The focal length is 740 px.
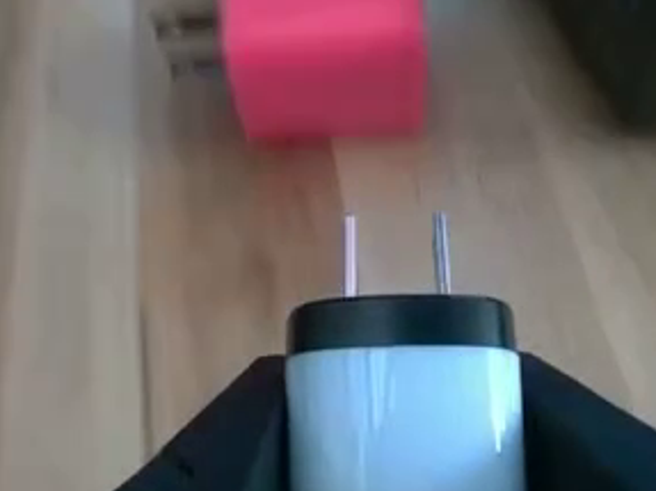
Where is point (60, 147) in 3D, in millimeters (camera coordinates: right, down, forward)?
(-62, -23, 173)

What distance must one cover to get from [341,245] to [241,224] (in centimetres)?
2.2

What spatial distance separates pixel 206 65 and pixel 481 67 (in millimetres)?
66

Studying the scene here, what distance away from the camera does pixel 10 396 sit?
5.60 inches

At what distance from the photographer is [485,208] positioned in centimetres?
15.5

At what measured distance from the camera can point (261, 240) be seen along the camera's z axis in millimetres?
155

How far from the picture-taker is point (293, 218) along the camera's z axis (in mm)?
158

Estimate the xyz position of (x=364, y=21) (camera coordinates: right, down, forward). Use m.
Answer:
(0.007, -0.042, 0.140)

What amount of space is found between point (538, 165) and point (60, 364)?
10.7 centimetres

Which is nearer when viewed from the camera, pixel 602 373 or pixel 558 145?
pixel 602 373

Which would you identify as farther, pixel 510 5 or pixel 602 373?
pixel 510 5

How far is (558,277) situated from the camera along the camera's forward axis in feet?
0.478

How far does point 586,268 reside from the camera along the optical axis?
0.146 m

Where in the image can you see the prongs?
(350,259)

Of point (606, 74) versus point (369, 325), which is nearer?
point (369, 325)

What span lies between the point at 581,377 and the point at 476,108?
0.217 feet

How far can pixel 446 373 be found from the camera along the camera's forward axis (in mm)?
82

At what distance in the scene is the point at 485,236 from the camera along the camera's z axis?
15.2 centimetres
